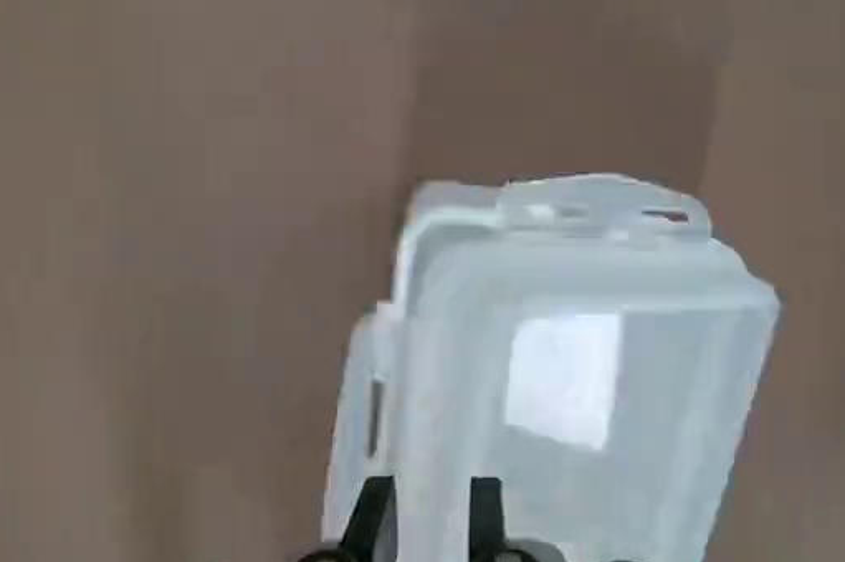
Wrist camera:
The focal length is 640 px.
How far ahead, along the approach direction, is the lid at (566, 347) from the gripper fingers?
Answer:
22 centimeters
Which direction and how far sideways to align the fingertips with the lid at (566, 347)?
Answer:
6 centimeters to the right
